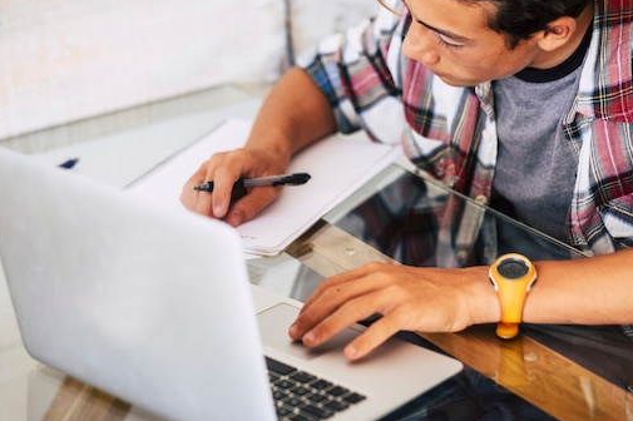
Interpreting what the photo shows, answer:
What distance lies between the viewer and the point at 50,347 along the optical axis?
1.06 m

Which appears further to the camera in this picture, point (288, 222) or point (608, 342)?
point (288, 222)

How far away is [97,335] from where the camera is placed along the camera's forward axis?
964 mm

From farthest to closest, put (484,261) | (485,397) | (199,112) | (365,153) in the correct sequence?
(199,112) > (365,153) > (484,261) > (485,397)

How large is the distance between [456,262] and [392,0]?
1.59ft

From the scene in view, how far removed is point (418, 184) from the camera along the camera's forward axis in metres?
1.49

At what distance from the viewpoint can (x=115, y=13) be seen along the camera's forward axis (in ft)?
6.08

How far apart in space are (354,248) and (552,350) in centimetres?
32

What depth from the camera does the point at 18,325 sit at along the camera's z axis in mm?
1110

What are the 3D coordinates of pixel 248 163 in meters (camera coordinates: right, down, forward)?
(-0.10, -0.07, 1.43)

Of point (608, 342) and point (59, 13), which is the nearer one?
point (608, 342)

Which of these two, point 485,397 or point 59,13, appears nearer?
point 485,397

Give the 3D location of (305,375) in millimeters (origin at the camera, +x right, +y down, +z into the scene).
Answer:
(-12, 168, 1038)

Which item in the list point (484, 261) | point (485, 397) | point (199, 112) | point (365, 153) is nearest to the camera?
point (485, 397)

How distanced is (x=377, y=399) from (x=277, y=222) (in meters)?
0.41

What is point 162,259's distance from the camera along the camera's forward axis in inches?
32.9

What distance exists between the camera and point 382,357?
1074 mm

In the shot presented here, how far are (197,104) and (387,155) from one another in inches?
20.6

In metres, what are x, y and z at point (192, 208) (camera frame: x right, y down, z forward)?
(-0.17, 0.00, 1.38)

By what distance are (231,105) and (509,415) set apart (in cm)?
101

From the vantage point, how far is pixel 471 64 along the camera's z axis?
1274mm

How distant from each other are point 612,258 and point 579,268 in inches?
1.5

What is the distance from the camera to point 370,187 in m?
1.48
